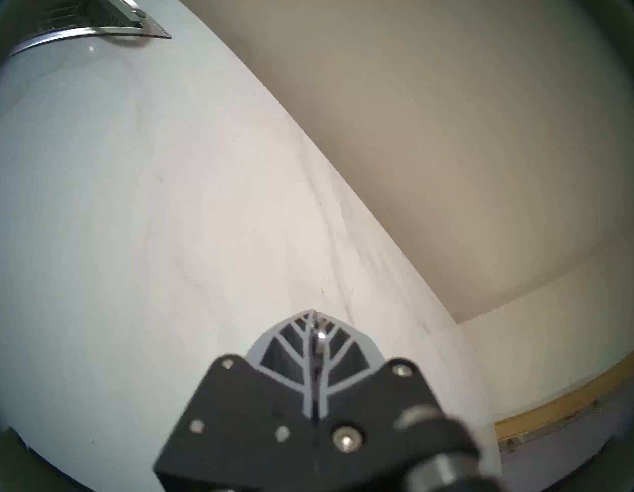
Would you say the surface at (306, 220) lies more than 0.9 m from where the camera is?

No

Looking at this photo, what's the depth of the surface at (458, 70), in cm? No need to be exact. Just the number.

70

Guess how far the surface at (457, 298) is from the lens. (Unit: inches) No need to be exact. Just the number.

51

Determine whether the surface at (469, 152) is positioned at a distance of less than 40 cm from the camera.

No

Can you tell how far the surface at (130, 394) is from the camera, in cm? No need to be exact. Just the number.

14

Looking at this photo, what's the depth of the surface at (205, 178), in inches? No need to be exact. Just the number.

12

